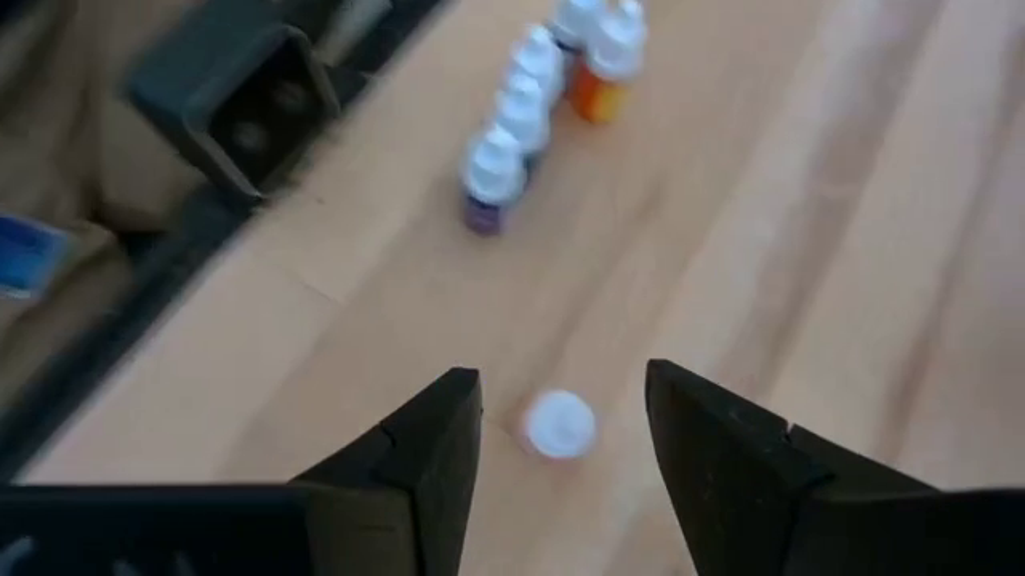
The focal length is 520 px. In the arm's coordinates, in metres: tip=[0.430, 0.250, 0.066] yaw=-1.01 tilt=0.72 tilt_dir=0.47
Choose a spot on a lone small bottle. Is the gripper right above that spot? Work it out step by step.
Lone small bottle: at (559, 424)
Spot straight below the gripper: (545, 399)
Error right in the image ≈ 0.004 m
Error up in the image ≈ -0.006 m
Image right, in the arm's axes = (cos(yaw), sin(yaw)) = (cos(-1.01), sin(-1.01)) = (0.532, -0.847)
Image up, in the arm's axes = (-sin(yaw), cos(yaw)) = (0.847, 0.532)
Move = error right × image right + error up × image up = 0.004 × (0.532, -0.847) + (-0.006) × (0.847, 0.532) = (-0.003, -0.007) m
New position = tip + move = (0.430, 0.250) + (-0.003, -0.007) = (0.427, 0.243) m
Distance to move = √((-0.003)² + (-0.007)²) = 0.008 m
Lined up (within 0.02 m)? 0.008 < 0.02, so yes
